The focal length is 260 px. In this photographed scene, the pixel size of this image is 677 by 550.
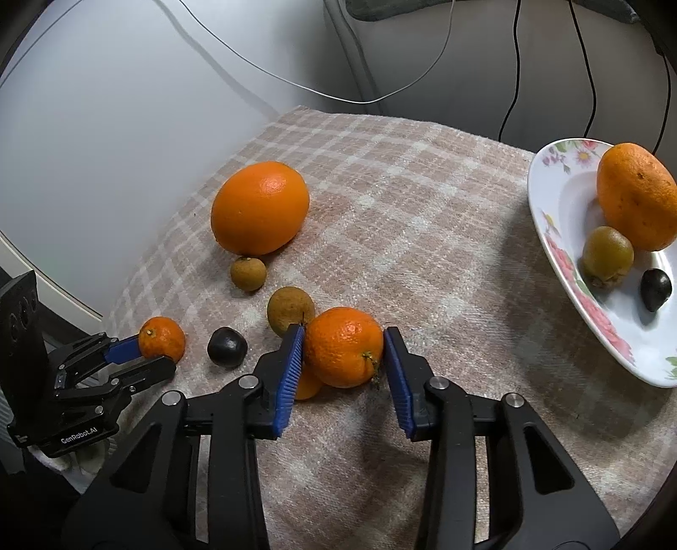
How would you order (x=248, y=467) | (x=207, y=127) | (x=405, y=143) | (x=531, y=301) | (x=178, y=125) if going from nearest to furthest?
1. (x=248, y=467)
2. (x=531, y=301)
3. (x=405, y=143)
4. (x=178, y=125)
5. (x=207, y=127)

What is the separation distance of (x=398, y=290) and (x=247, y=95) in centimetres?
35.1

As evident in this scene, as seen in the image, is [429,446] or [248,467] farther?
[429,446]

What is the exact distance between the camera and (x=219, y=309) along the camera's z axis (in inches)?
6.88

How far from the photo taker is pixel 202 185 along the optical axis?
1.034ft

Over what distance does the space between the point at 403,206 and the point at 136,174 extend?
32.7cm

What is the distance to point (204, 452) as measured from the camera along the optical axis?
0.376 feet

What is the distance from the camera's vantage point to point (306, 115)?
0.324 metres

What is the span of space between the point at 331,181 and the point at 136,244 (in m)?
0.293

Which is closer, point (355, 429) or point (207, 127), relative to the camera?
point (355, 429)

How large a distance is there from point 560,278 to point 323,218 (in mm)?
159

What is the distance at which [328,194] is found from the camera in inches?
8.12

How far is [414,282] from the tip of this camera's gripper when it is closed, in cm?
5.0

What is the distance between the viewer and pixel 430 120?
37.0cm

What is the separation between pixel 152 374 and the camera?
13.3 centimetres

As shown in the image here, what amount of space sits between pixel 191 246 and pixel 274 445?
207mm

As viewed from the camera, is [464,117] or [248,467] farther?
[464,117]

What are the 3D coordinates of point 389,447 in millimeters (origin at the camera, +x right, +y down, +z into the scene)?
(22, 81, 96)

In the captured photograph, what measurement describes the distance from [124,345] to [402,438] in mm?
208

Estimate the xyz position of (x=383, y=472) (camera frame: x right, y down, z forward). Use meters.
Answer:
(0.019, 0.092, 0.089)

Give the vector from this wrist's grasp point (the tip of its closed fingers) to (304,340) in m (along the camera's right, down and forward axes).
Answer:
(-0.017, -0.005, -0.019)

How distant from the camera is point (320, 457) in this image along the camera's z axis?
10.0 centimetres

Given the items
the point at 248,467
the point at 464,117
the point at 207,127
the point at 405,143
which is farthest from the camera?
the point at 464,117

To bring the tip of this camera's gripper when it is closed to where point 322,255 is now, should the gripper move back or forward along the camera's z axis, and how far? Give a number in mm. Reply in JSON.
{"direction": "forward", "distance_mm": 44}

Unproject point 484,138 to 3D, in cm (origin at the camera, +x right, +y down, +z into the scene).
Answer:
(13.2, -11.8, 19.1)

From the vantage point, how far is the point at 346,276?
0.514 ft

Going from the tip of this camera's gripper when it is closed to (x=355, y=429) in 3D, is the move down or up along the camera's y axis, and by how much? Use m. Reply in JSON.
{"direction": "down", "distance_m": 0.039}
